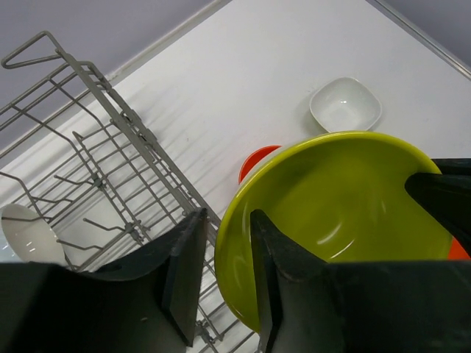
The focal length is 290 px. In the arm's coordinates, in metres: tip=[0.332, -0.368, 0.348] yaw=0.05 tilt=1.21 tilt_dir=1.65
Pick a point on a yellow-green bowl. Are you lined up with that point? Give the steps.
Yellow-green bowl: pixel (333, 193)
Going straight down, the gripper lands at: (252, 254)
Error right in the image ~ 0.061 m
Error up in the image ~ 0.015 m
Image right, in the arm's axes = (cos(yaw), sin(yaw)) = (cos(0.05), sin(0.05)) = (0.999, 0.050)
Image up, in the arm's axes = (-sin(yaw), cos(yaw)) = (-0.050, 0.999)
Move = error right * image right + error up * image up = 0.061 * (0.999, 0.050) + 0.015 * (-0.050, 0.999) = (0.060, 0.018) m
Target = tip + move = (0.332, -0.368) + (0.060, 0.018) = (0.392, -0.350) m
Length of the move = sqrt(0.060**2 + 0.018**2) = 0.063 m
Lined up (within 0.02 m)? 0.063 >= 0.02, so no
